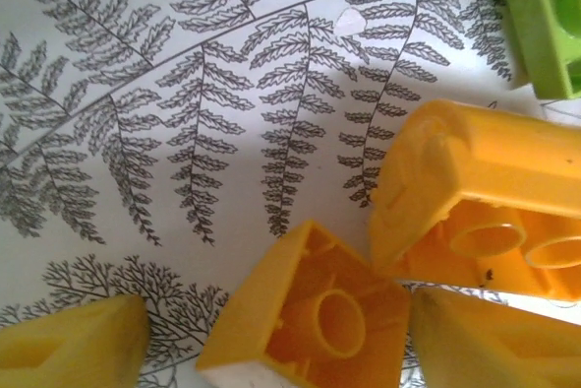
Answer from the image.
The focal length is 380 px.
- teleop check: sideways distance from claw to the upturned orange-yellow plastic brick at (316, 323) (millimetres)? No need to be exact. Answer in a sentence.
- The lateral shift required before the jaws line up with the upturned orange-yellow plastic brick at (316, 323) is 7 mm right.
